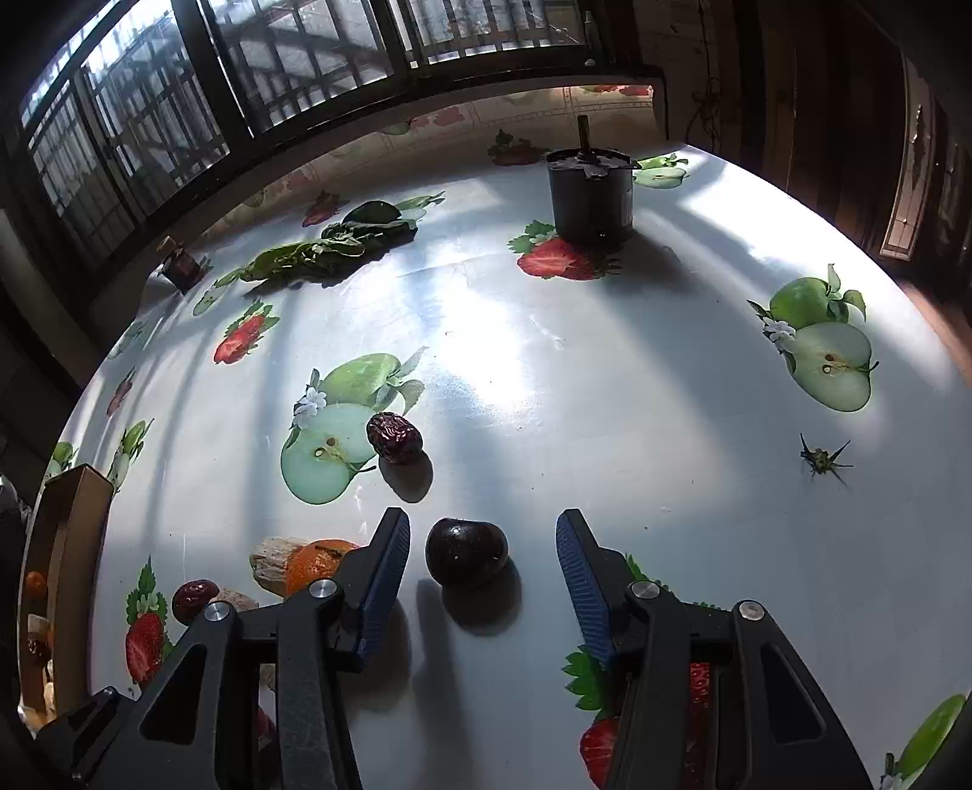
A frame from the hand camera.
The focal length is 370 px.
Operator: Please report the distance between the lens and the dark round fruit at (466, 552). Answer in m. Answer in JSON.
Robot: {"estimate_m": 0.110}
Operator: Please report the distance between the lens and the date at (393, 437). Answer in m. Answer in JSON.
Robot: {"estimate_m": 0.145}
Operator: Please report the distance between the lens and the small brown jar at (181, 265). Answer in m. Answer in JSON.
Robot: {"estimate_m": 0.426}
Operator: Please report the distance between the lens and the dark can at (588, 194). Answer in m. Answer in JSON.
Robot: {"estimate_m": 0.194}
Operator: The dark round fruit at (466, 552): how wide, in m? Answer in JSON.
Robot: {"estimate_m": 0.027}
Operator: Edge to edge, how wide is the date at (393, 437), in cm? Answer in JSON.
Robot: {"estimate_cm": 1.8}
